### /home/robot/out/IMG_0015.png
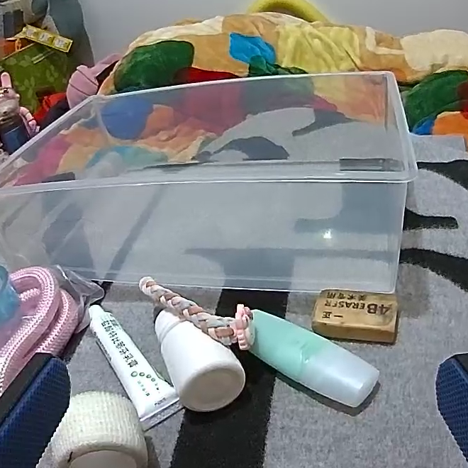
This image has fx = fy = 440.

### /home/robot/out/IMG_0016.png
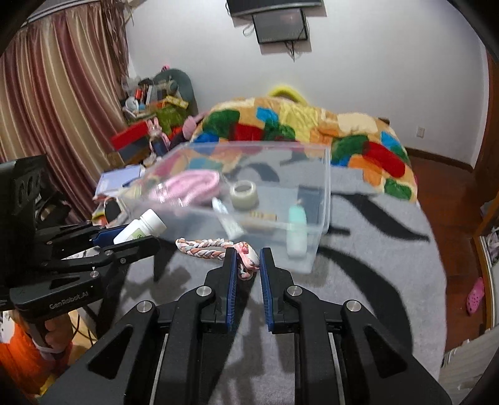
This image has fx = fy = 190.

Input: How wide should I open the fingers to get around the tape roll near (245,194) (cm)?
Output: 3.8 cm
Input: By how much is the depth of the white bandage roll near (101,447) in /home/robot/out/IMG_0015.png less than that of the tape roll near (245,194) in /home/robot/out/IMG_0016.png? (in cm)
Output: 12.6 cm
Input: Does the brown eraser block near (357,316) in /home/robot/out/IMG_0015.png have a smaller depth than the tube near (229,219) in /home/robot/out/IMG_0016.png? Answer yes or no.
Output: no
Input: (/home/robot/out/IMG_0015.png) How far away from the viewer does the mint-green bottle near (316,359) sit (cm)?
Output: 17.8 cm
